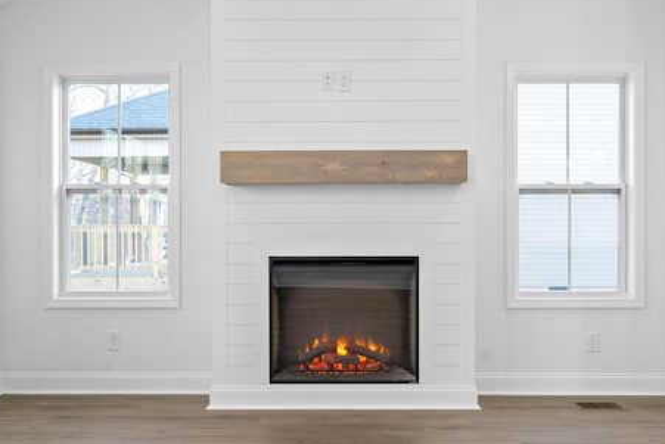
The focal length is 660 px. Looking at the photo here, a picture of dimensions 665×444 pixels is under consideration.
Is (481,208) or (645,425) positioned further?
(481,208)

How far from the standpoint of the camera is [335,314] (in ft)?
13.2

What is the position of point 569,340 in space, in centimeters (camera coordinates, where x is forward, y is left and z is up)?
(434, -156, -78)

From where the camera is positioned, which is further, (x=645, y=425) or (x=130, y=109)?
(x=130, y=109)

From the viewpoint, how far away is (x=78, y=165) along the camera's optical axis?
4542 millimetres

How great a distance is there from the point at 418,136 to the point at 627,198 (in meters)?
1.56

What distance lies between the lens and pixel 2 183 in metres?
4.40

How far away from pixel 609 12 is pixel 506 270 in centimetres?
182

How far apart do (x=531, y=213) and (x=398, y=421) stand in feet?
5.59

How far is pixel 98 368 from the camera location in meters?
4.40

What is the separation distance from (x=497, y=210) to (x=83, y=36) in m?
2.97

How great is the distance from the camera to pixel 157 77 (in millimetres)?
4444

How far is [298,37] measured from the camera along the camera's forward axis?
13.0 ft

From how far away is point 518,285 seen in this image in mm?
4400

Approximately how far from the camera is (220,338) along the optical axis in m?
3.95

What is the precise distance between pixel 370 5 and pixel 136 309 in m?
2.45

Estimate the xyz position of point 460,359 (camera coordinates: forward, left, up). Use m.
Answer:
(3.92, -0.76, -0.81)

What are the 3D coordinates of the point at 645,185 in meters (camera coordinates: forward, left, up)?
(4.33, -2.05, 0.24)

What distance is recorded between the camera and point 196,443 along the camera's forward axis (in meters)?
3.31

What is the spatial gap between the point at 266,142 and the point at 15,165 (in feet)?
5.76

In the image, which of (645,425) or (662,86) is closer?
(645,425)
